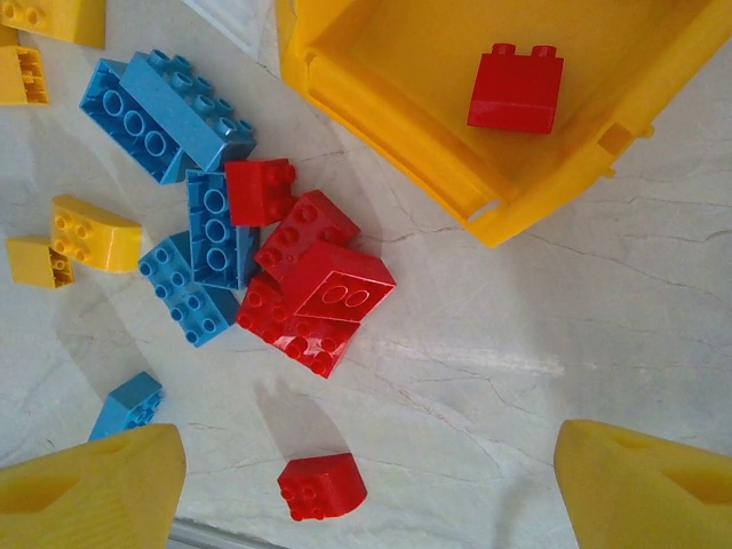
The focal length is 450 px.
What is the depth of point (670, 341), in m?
0.21
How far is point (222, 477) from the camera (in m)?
0.33
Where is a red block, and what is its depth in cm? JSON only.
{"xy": [517, 86], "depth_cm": 17.3}
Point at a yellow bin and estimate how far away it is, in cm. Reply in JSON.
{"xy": [387, 65], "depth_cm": 20.6}
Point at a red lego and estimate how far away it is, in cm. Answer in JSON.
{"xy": [260, 185], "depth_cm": 21.6}
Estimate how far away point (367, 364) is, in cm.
26.2
